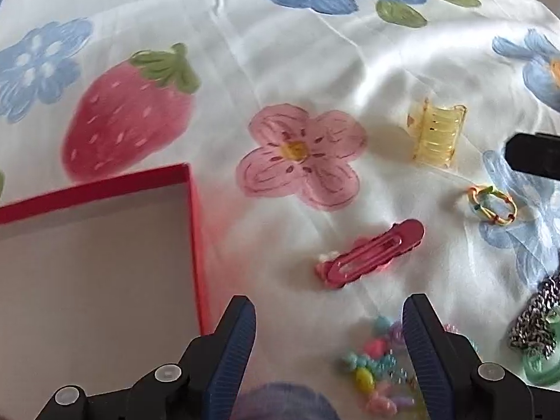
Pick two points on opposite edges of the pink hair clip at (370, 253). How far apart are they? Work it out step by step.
Actual span ≈ 6.0 cm
Edge pixels: (319, 278), (424, 228)
Apparent span = √((424 − 319)² + (278 − 228)²) = 116 px
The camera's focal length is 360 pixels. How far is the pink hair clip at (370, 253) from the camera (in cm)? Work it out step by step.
Depth = focal length × actual span / apparent span = 360 × 6.0 / 116 = 18.6 cm
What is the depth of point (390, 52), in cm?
26.5
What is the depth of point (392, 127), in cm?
23.2
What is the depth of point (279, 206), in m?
0.20
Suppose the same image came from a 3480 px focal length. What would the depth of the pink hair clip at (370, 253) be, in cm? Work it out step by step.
Depth = focal length × actual span / apparent span = 3480 × 6.0 / 116 = 180.0 cm
